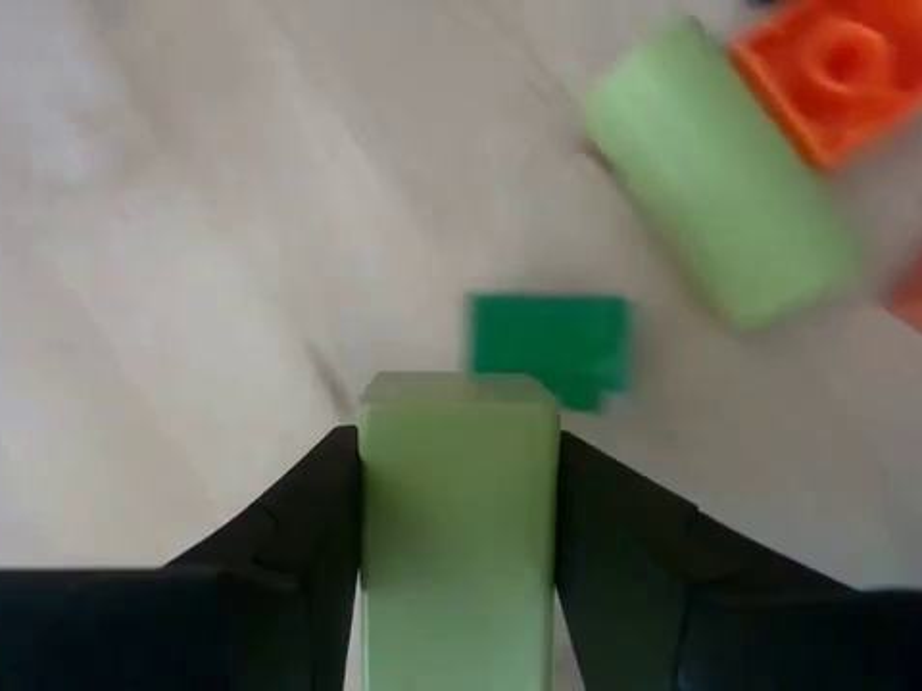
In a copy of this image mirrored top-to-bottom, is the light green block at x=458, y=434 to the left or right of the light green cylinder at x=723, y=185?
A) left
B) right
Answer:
A
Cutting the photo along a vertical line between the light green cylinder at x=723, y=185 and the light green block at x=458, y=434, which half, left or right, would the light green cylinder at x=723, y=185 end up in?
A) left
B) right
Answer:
B
